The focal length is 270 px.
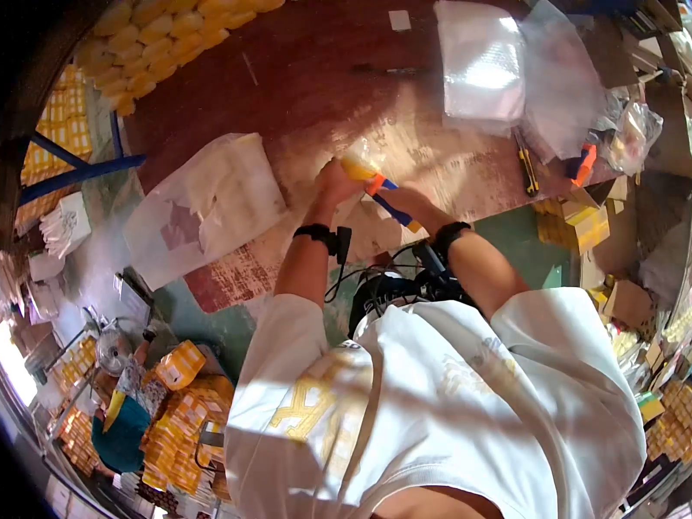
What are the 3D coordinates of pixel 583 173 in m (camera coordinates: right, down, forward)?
(0.682, -0.265, 0.517)

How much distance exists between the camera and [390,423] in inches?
7.93

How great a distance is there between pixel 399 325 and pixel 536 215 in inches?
51.38

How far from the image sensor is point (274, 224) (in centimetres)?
67.2

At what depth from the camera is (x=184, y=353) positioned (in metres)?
1.510

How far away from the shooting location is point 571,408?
0.144 meters

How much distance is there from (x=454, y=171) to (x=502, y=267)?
0.390m

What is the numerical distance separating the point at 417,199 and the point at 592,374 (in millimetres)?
423

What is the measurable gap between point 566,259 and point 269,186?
1.721 metres

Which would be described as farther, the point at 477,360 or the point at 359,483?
the point at 477,360

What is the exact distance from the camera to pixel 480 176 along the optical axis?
24.79 inches

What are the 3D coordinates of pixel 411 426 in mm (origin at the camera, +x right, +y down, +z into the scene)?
(52, 144, 191)

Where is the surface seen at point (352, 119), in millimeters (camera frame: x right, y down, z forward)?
(6, -357, 613)

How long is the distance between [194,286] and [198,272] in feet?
0.234

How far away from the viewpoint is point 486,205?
0.652m

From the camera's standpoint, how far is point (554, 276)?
1345mm

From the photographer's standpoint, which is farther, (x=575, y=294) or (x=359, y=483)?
(x=575, y=294)

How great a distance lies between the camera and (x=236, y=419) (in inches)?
8.96

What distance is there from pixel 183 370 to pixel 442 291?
71.35 inches

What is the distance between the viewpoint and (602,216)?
0.817m
